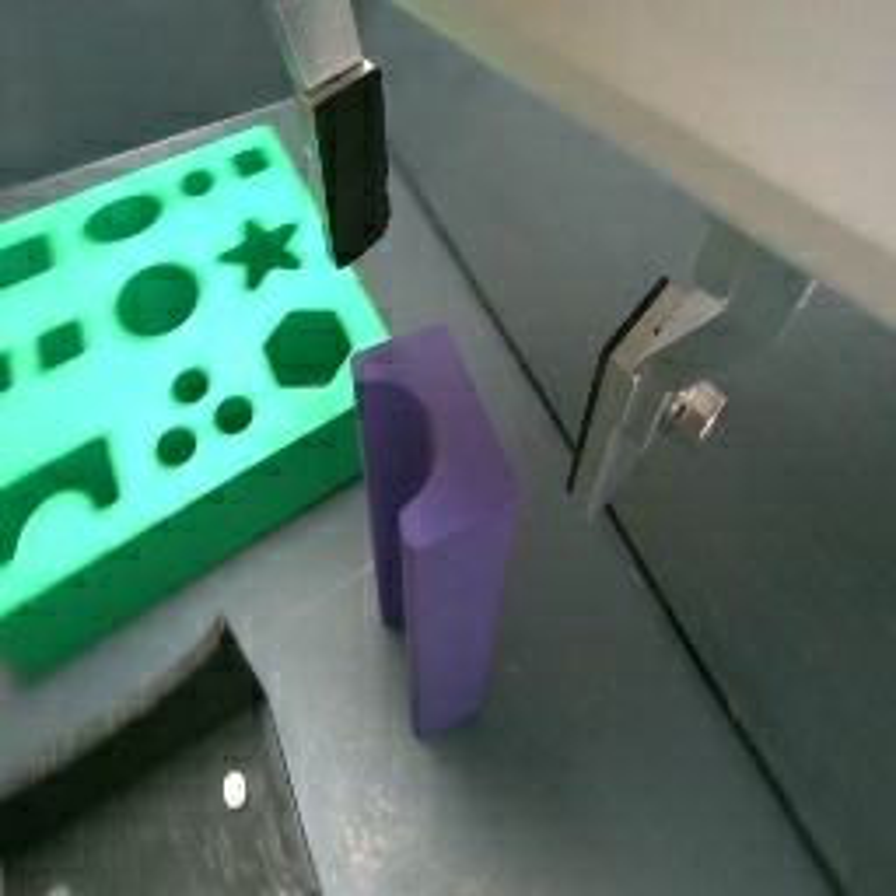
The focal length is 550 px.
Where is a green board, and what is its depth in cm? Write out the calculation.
Position in the image: (180, 337)
Opposite edges: (35, 214), (227, 552)
Size in the image = sqrt((227 - 35)^2 + (552 - 214)^2) = 389 px
Physical size ≈ 23.4 cm
Distance from the camera = focal length * physical size / size in the image = 550 * 23.4 / 389 = 33.1 cm
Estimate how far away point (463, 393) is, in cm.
17.3
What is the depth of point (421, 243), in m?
0.438
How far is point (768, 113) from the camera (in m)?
0.062
